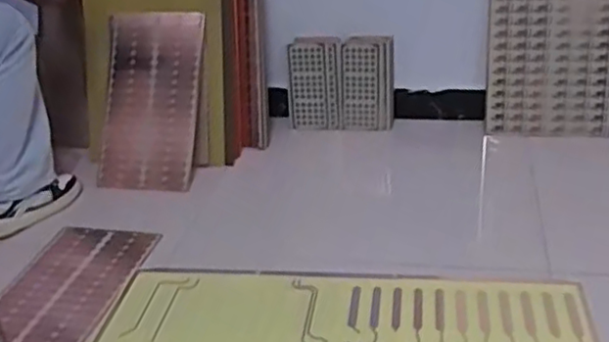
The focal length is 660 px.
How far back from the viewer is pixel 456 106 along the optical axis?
1.983m

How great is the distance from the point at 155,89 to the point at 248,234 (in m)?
0.494

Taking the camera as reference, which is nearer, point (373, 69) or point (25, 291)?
point (25, 291)

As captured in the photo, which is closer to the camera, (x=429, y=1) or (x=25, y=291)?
(x=25, y=291)

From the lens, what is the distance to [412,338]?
561 millimetres

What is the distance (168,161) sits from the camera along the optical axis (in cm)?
175.9

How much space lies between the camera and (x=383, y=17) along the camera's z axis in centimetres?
221.9

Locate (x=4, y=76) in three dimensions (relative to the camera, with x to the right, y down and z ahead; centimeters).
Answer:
(-68.0, -21.3, 153.5)

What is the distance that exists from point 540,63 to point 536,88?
0.235ft

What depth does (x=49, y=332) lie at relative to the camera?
1.372m

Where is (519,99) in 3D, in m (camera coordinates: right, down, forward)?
(0.594, -0.197, 1.804)

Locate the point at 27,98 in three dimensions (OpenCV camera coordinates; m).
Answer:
(-0.658, -0.173, 1.609)

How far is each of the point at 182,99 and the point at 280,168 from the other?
1.165 feet

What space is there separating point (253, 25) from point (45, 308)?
916 millimetres

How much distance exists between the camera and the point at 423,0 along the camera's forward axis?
2207 millimetres

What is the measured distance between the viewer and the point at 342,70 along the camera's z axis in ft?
6.255

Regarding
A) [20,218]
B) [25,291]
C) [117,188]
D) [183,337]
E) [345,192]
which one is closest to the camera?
[183,337]

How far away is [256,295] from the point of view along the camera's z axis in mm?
631

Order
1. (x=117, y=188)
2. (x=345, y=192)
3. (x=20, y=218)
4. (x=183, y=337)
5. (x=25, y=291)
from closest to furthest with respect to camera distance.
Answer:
(x=183, y=337) < (x=25, y=291) < (x=20, y=218) < (x=117, y=188) < (x=345, y=192)

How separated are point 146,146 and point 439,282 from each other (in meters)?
1.315

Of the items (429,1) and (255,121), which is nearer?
(255,121)

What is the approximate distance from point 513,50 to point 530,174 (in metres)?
0.369

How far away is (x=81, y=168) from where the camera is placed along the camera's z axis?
1894 mm
